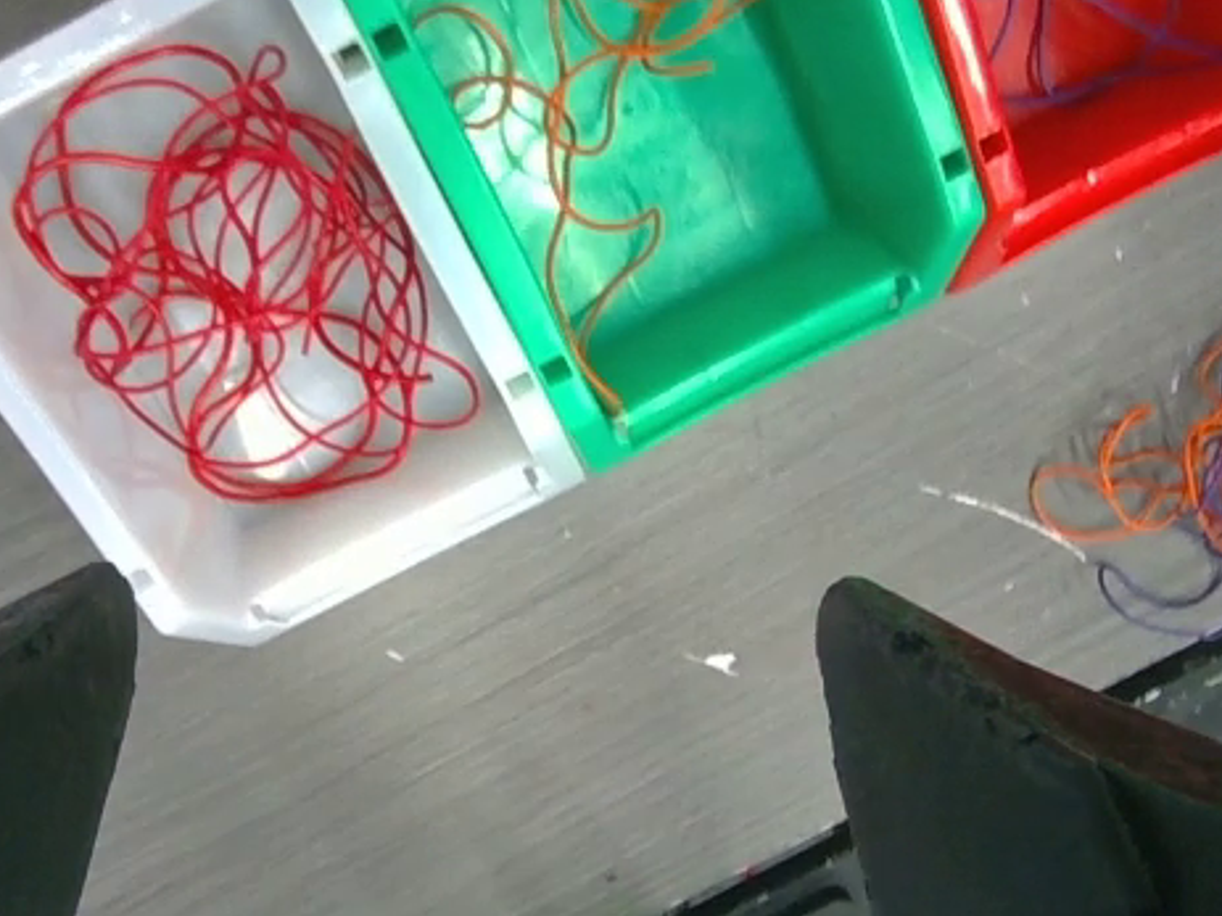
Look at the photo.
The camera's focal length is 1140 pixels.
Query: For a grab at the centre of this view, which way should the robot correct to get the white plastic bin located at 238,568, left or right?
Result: left
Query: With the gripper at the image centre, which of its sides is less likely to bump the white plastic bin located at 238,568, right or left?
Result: right
